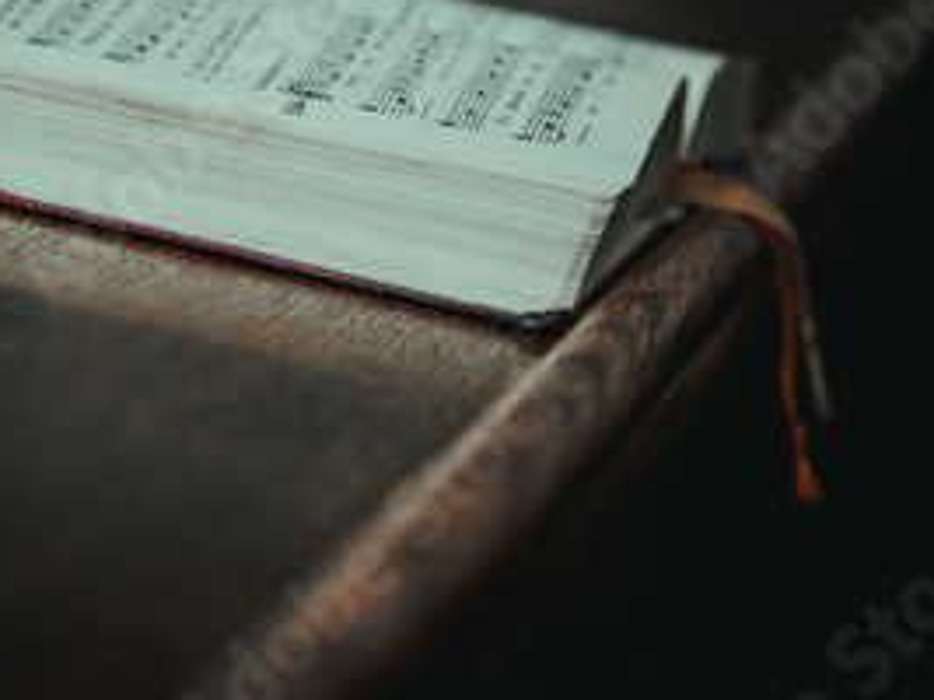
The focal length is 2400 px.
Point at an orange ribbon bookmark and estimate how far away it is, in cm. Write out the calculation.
Pixel: (785, 292)
Opposite edges: (725, 173), (823, 498)
Apparent size = sqrt((823 - 725)^2 + (498 - 173)^2) = 339 px
Actual size: about 5.2 cm
Depth = focal length * actual size / apparent size = 2400 * 5.2 / 339 = 36.8 cm
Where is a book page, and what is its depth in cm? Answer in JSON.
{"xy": [222, 26], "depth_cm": 36.5}
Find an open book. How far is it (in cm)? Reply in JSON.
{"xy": [201, 99], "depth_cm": 34.5}
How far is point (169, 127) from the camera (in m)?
0.344
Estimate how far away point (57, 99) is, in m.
0.351
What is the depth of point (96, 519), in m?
0.280
